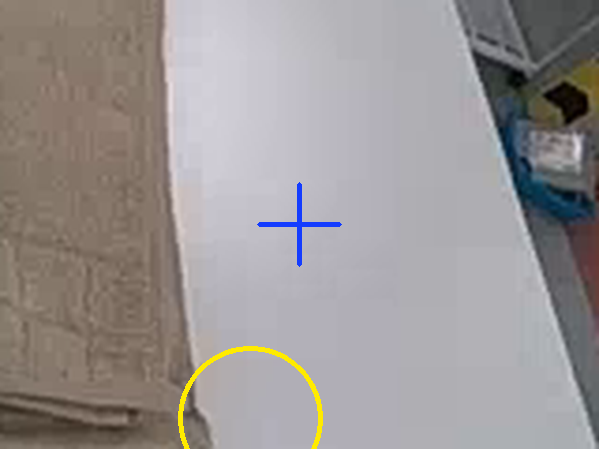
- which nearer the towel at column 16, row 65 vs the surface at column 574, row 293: the towel at column 16, row 65
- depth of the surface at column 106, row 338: 29.8 cm
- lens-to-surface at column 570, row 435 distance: 47.7 cm
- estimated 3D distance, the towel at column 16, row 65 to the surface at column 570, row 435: 36.2 cm
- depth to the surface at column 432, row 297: 45.3 cm
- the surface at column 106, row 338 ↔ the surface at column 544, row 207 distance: 208.4 cm
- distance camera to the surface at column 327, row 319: 39.5 cm
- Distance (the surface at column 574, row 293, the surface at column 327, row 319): 194.5 cm
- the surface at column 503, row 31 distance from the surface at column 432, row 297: 213.2 cm
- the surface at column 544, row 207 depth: 224.9 cm
